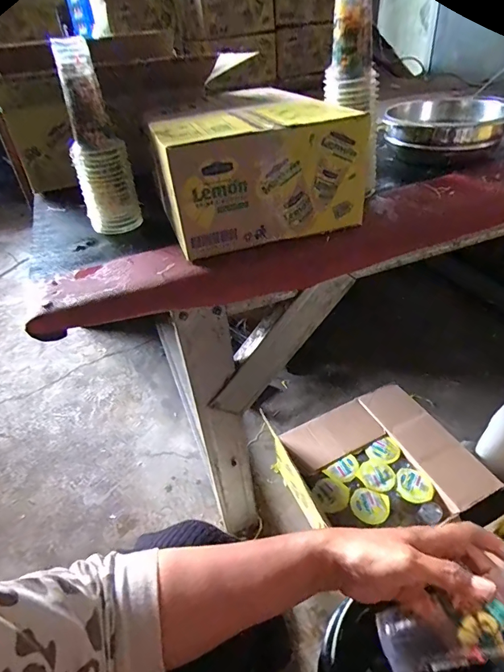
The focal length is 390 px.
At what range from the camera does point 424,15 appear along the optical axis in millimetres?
1922

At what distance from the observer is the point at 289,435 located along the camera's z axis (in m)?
0.901

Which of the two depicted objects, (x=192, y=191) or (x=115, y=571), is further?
(x=192, y=191)

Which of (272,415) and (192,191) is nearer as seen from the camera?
(192,191)

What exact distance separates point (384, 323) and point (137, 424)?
30.72 inches

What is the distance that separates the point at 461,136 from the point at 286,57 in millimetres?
912

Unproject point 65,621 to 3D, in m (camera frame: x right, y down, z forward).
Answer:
(-0.123, 0.189, 0.261)

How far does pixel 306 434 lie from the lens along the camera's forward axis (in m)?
0.907

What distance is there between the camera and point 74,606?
0.278 metres

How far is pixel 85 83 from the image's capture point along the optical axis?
1.589 ft

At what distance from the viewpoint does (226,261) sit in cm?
48.8

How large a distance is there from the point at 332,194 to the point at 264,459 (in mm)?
723

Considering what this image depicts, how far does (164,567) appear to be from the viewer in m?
0.334

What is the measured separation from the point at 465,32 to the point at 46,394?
1820mm

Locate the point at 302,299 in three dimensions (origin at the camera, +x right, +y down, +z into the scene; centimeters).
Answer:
(7.4, -5.4, 58.0)

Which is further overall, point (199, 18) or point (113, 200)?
point (199, 18)

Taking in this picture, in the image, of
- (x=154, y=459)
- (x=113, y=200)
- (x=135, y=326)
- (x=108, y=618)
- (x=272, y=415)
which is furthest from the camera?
(x=135, y=326)

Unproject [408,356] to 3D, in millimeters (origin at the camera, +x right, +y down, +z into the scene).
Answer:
(474, 63, 1192)

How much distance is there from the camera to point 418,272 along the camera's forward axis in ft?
3.742

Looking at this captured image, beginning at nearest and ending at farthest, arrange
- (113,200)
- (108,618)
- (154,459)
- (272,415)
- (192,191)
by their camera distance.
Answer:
1. (108,618)
2. (192,191)
3. (113,200)
4. (154,459)
5. (272,415)

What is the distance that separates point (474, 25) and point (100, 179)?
1.481 metres

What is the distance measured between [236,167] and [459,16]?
150.3 centimetres

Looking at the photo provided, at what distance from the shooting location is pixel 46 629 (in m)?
0.249
